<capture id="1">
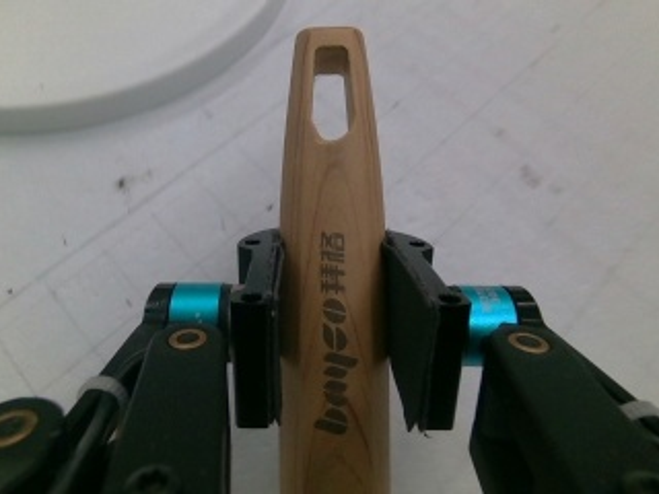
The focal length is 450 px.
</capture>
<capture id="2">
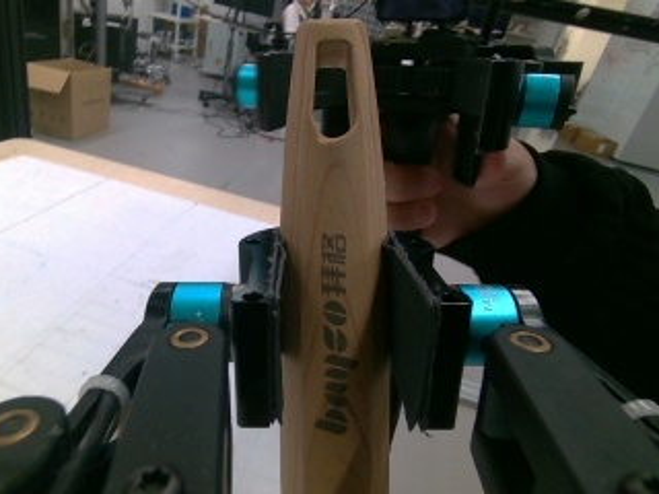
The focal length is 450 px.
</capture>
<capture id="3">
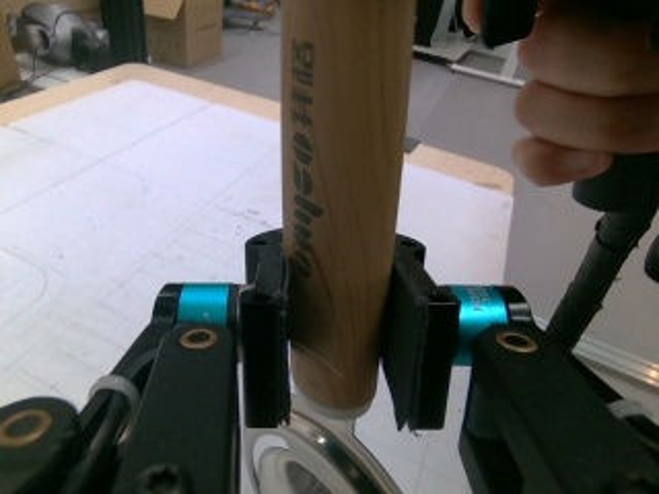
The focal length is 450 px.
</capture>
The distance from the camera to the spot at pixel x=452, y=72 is 123.8 inches.
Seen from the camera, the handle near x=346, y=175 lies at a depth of 3.1 inches.
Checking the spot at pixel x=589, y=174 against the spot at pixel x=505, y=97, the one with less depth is the spot at pixel x=589, y=174.
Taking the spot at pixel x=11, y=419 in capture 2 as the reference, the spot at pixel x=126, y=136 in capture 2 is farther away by 99.9 inches.
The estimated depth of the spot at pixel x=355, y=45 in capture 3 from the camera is 2.8 inches.
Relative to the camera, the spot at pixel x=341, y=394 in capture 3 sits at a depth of 3.8 inches.
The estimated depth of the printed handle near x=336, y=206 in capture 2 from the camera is 3.4 inches.
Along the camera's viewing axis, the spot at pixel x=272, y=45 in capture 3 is 118.2 inches out.
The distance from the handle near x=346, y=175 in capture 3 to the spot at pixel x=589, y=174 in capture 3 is 4.1 inches.
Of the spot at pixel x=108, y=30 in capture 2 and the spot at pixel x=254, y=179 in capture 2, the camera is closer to the spot at pixel x=254, y=179 in capture 2.
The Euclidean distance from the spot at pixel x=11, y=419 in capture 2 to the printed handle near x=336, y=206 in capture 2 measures 2.4 inches.
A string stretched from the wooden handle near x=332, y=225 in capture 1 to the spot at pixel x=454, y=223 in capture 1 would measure 3.4 inches.
